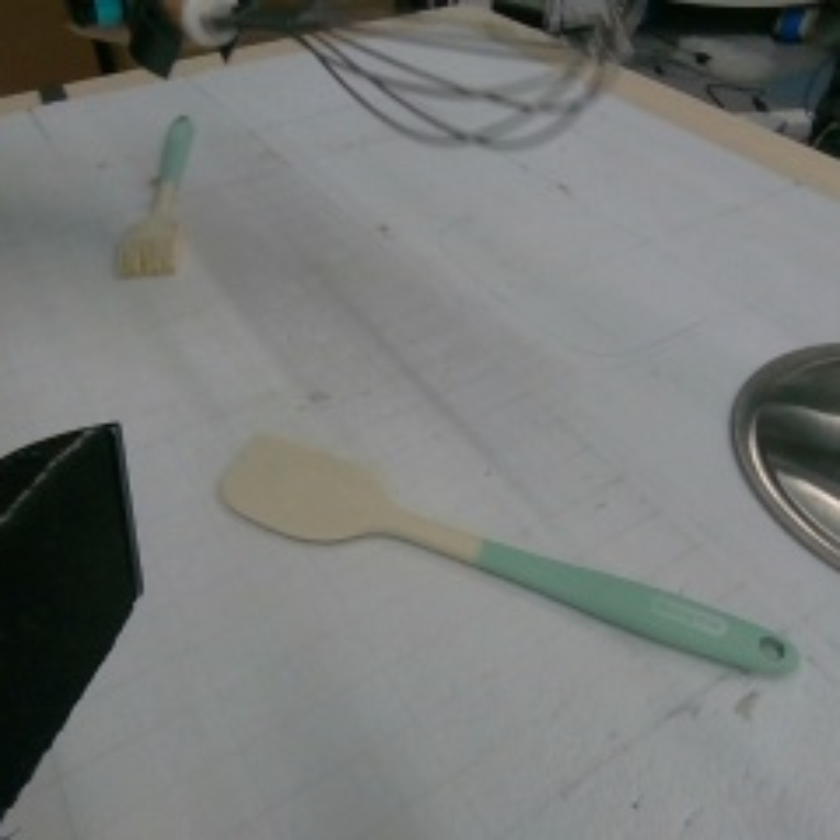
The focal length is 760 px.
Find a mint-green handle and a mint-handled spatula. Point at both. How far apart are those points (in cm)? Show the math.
Mint-green handle: at (677, 621), depth ~ 24.1 cm
Mint-handled spatula: at (295, 488), depth ~ 29.3 cm
Difference in the image plane ~ 13.5 cm
Depth difference = 29.3 - 24.1 = 5.2 cm
Distance = sqrt(difference in the image plane**2 + depth difference**2) = sqrt(13.5**2 + 5.2**2) = 14.5 cm
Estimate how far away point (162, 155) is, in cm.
50.6
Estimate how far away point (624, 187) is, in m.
0.468
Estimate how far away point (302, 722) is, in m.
0.227
